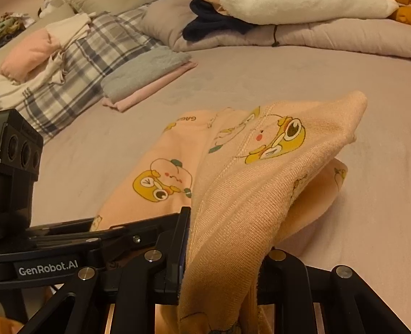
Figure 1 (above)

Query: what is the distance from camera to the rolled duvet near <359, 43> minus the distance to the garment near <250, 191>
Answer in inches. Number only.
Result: 12.1
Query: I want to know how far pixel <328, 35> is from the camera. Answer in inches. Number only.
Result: 17.1
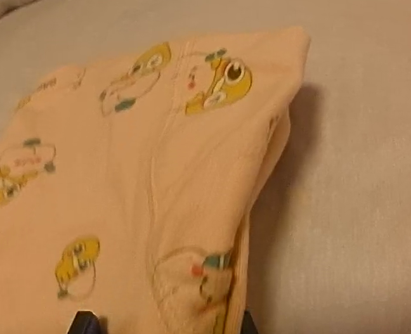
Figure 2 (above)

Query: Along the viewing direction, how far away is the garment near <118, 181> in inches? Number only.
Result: 6.1
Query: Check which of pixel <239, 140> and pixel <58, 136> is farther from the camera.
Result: pixel <58, 136>
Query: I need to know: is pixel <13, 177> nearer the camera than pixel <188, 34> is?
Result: yes
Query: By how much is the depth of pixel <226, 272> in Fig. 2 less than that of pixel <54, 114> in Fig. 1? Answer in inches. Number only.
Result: 19.9
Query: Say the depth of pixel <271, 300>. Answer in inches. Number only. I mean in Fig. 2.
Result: 5.2
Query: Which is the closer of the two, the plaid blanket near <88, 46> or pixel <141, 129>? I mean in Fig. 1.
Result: pixel <141, 129>
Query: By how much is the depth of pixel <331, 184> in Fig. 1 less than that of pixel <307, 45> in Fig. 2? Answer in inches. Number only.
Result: 1.8
